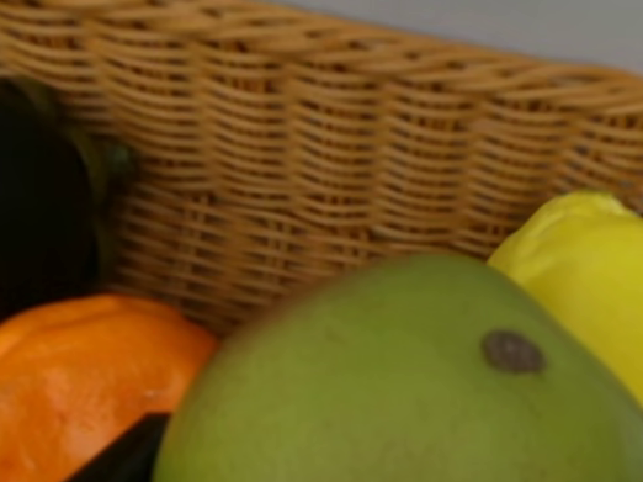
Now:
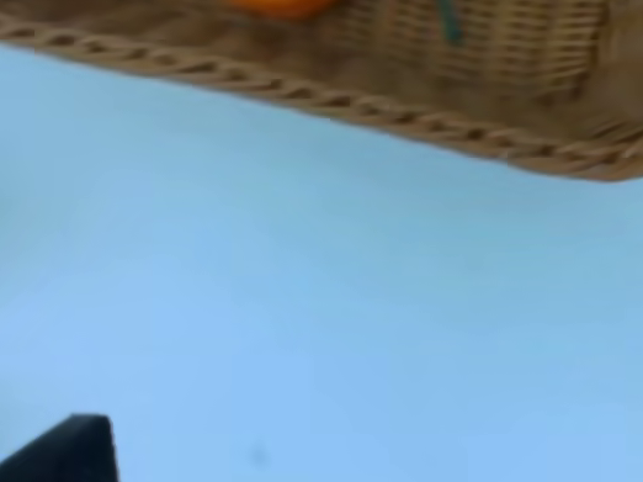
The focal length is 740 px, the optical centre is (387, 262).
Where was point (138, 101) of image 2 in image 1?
out of view
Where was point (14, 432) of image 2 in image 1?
out of view
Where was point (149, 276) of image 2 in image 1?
out of view
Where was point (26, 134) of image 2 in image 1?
out of view
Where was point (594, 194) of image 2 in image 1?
out of view
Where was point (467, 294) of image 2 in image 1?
out of view
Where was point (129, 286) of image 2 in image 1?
out of view
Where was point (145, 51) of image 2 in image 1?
out of view
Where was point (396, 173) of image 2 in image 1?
out of view
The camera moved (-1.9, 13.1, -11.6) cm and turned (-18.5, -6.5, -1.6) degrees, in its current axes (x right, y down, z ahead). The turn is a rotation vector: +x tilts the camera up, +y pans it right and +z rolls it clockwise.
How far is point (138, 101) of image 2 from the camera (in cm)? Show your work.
Same point in image 1: out of view, so can't triangulate
Depth by eye ≈ 34.5 cm
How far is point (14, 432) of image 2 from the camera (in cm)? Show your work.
Same point in image 1: out of view, so can't triangulate
Depth by eye ≈ 36.1 cm
